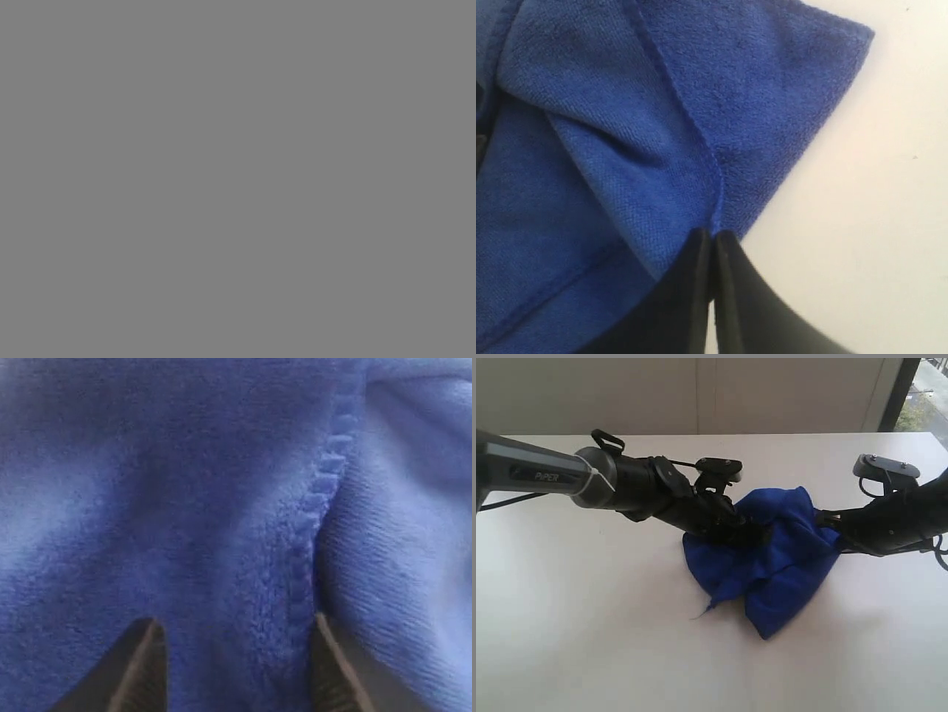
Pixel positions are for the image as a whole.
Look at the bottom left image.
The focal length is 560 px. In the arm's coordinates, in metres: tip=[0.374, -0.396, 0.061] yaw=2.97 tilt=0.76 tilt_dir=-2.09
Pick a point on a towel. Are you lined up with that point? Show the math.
Towel: pixel (210, 467)
Where the gripper would land if it went straight down: (223, 662)
Error right in the picture ≈ -0.007 m
Error up in the picture ≈ 0.042 m
Picture right, in the arm's axes = (cos(yaw), sin(yaw)) = (cos(2.97), sin(2.97)) = (-0.985, 0.171)
Picture up, in the arm's axes = (-sin(yaw), cos(yaw)) = (-0.171, -0.985)
Move = error right * picture right + error up * picture up = -0.007 * (-0.985, 0.171) + 0.042 * (-0.171, -0.985) = (0.000, -0.043) m
Goal = tip + move = (0.374, -0.396) + (0.000, -0.043) = (0.374, -0.439) m
Length of the move = sqrt(0.000^2 + (-0.043)^2) = 0.043 m
Lined up (within 0.02 m)? 0.043 >= 0.02, so no
